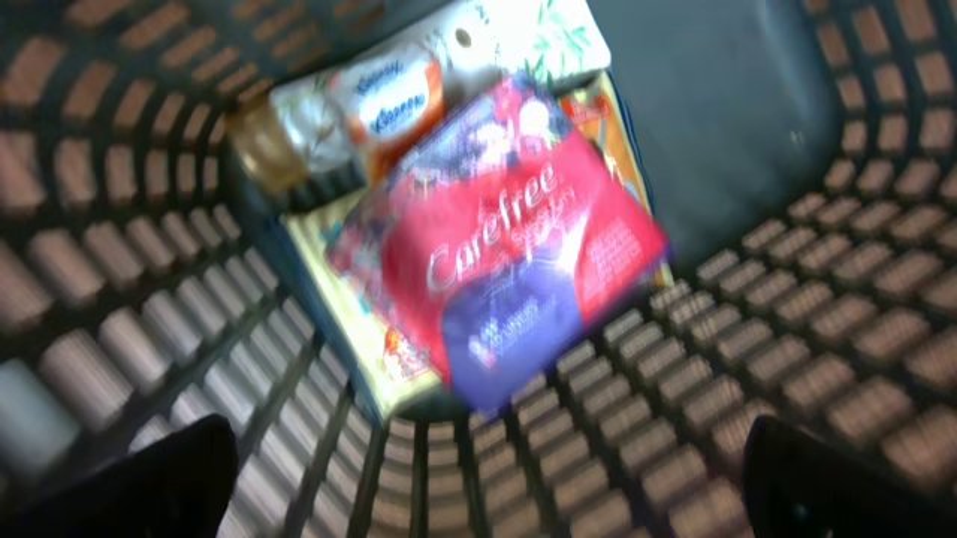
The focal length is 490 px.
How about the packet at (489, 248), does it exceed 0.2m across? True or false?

false

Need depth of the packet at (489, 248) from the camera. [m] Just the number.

0.221

